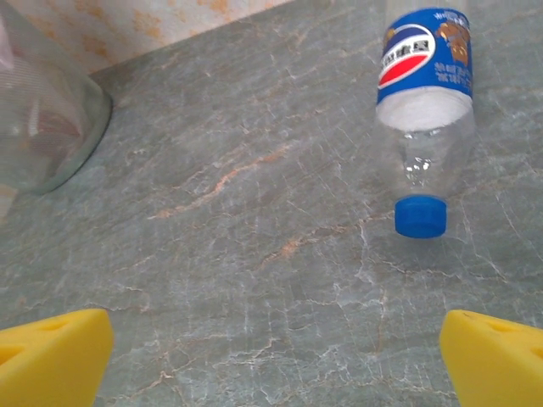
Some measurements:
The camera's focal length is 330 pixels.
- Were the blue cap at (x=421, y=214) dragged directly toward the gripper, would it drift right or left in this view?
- left
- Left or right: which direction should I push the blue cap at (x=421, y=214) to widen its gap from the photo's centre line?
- right
